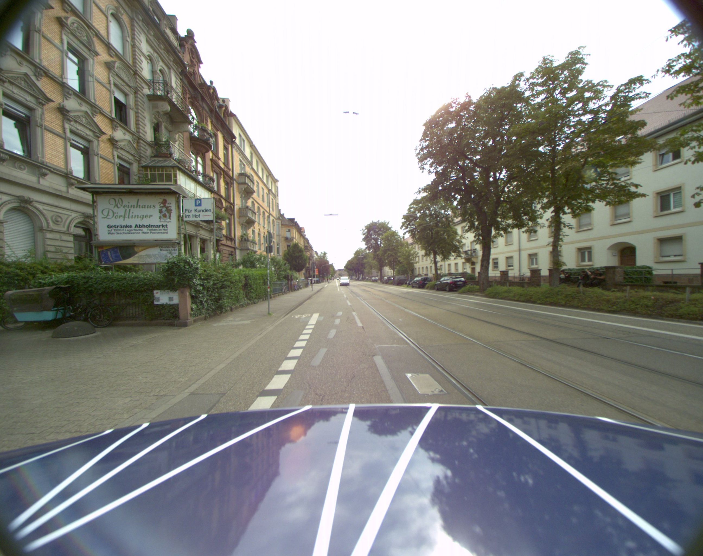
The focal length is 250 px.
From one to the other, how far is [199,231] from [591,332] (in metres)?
19.5

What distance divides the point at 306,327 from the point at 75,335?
6.10 m

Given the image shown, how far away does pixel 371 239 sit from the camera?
56.5 meters

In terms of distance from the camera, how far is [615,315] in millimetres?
8959

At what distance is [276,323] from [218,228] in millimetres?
15806

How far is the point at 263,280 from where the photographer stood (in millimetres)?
16330

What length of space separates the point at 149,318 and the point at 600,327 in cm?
1367

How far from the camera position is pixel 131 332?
7.68m

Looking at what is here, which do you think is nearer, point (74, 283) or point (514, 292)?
point (74, 283)

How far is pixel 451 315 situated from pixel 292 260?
43.0m

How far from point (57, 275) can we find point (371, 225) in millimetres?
53581

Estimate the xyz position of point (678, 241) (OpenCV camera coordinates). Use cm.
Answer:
(2022, -243, 1533)

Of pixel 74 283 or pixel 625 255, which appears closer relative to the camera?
pixel 74 283

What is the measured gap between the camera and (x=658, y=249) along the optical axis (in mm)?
16245

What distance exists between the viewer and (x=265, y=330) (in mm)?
8280

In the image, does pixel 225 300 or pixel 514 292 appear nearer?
pixel 225 300

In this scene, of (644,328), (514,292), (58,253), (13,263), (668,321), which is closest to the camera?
(644,328)

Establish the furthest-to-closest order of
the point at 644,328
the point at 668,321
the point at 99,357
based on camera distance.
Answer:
1. the point at 668,321
2. the point at 644,328
3. the point at 99,357

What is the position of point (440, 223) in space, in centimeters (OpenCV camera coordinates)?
(940, -621, 2664)

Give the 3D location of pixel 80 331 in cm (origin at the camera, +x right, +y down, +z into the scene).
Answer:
(-740, 137, 670)

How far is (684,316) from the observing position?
23.7ft

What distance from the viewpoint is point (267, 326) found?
9.03 m

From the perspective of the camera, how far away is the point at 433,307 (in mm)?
12558
